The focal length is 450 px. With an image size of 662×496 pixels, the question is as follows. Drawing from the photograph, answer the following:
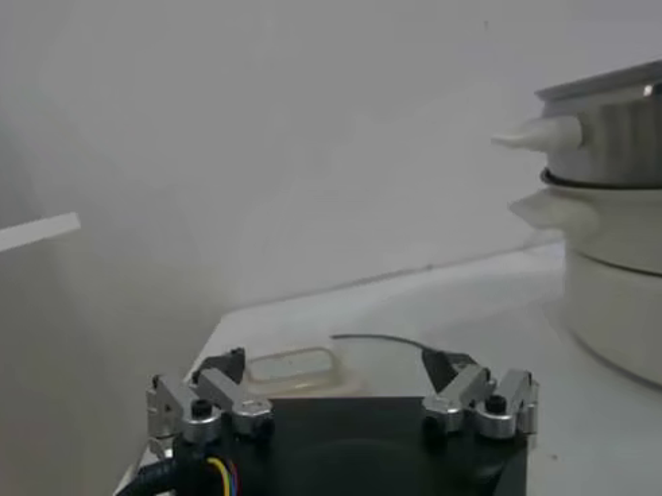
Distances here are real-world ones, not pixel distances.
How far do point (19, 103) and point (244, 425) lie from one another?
0.700m

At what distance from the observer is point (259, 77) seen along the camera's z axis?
627 mm

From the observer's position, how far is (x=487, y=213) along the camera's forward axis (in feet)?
2.216

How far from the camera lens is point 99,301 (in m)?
0.699

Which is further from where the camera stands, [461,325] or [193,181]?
[193,181]

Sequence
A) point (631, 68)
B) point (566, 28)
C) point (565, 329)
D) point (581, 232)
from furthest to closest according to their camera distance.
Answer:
point (566, 28), point (565, 329), point (581, 232), point (631, 68)

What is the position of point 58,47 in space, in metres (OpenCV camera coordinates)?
(-0.388, -0.285, 0.613)

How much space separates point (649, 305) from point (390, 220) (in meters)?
0.403

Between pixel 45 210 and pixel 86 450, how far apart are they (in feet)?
1.417

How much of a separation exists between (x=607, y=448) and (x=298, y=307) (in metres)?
0.432

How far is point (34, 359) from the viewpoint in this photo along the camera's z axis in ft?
2.363

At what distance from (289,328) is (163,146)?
1.068 ft

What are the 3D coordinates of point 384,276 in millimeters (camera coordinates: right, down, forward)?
(82, 45, 695)

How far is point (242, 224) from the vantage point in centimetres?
67.4

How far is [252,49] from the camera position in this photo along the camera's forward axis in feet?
2.028

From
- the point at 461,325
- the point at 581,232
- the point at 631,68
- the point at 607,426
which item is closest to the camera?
the point at 631,68

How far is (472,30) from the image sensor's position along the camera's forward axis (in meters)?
0.617

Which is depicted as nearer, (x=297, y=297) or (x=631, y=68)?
(x=631, y=68)

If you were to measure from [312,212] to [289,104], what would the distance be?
158 mm

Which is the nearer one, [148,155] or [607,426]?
[607,426]

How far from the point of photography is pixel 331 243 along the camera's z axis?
2.240 ft

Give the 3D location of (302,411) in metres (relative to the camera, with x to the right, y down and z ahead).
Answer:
(-0.011, 0.061, 0.165)

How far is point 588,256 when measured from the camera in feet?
1.117
